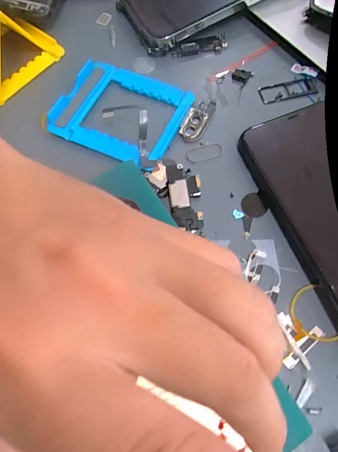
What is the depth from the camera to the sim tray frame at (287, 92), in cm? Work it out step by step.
Edges: (259, 96), (316, 84)
Actual span parallel to the image plane ≈ 4.1 cm
Span in pixels = √((316 - 259)² + (96 - 84)²) = 58 px
Focal length ≈ 320 px
Distance from the camera = focal length · actual span / span in pixels = 320 · 4.1 / 58 = 22.6 cm
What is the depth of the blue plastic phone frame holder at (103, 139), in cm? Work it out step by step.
Edges: (60, 96), (174, 137)
Actual span parallel to the image plane ≈ 8.3 cm
Span in pixels = √((174 - 60)² + (137 - 96)²) = 121 px
Distance from the camera = focal length · actual span / span in pixels = 320 · 8.3 / 121 = 22.0 cm
